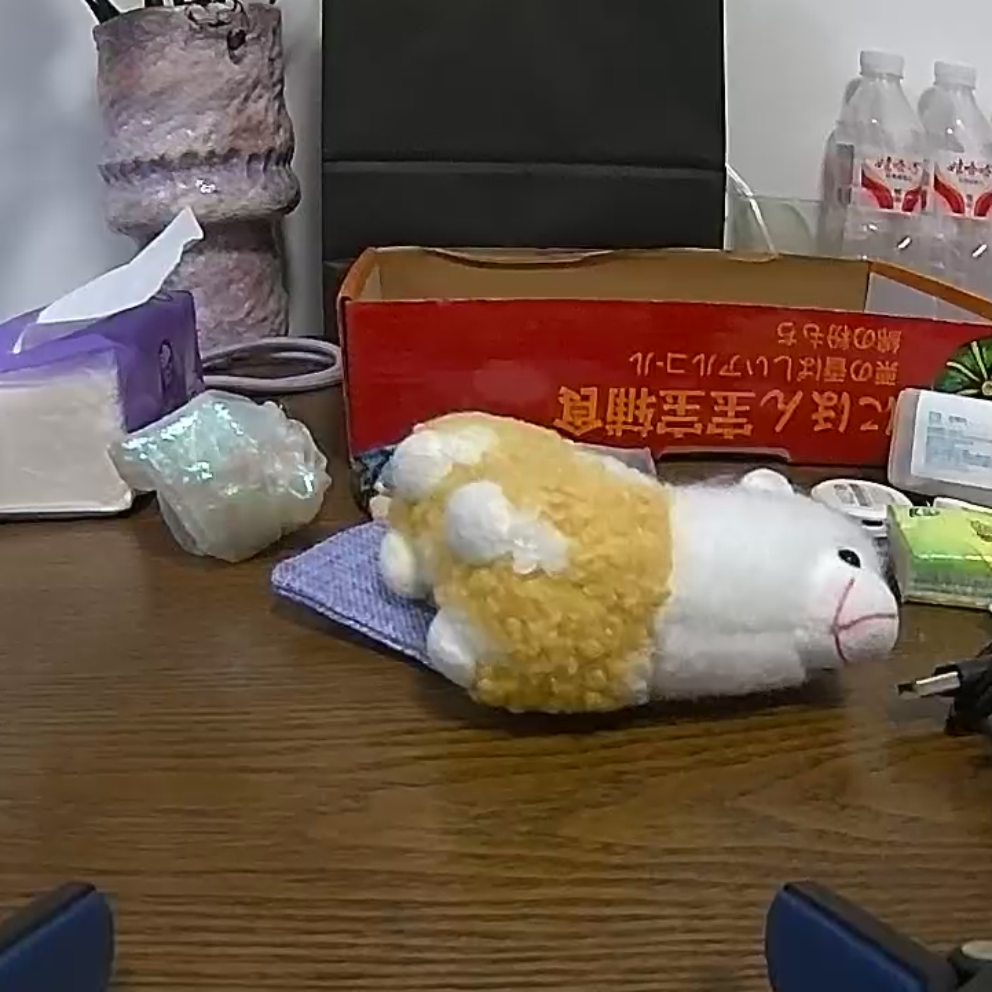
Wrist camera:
Which way the vase moves to reach the yellow-and-white plush sheep, left or right in the image: right.
Carrying the red cardboard box @ (673,351) to the vase means a horizontal move to the left in the frame.
In the image, the green tissue pack is, relative to the red cardboard box @ (673,351), on the right.
For the vase versus the red cardboard box @ (673,351) in the camera frame, the vertical direction is up.
the green tissue pack is the destination; in depth from the camera, the vase goes closer
In image terms, the vertical direction the green tissue pack must move to reach the red cardboard box @ (673,351) is up.
Judged by distance to the camera, the yellow-and-white plush sheep versus the red cardboard box @ (673,351) is closer.
